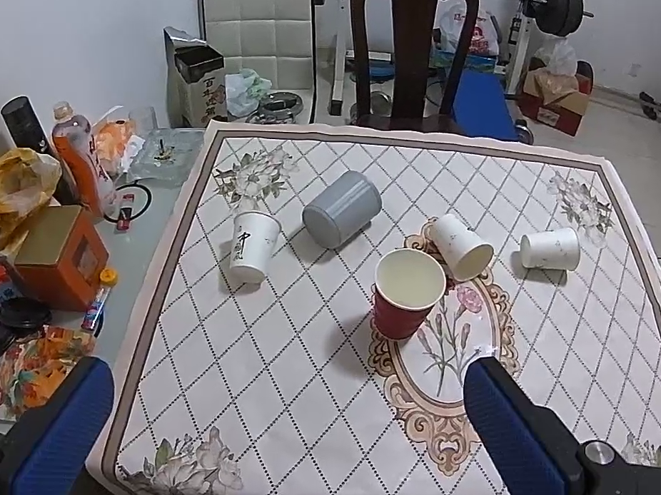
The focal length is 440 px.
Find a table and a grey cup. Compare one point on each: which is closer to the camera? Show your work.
Table: at (283, 391), depth ≈ 53.1 cm
Grey cup: at (342, 207), depth ≈ 63.6 cm
Comparison: 53.1 < 63.6
Closer: table
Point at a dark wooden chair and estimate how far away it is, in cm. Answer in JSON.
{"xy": [415, 42], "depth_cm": 127.8}
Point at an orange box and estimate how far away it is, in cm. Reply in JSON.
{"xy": [62, 259], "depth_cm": 55.1}
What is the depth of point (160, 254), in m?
0.688
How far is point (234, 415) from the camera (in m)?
0.513
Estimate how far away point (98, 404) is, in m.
0.101
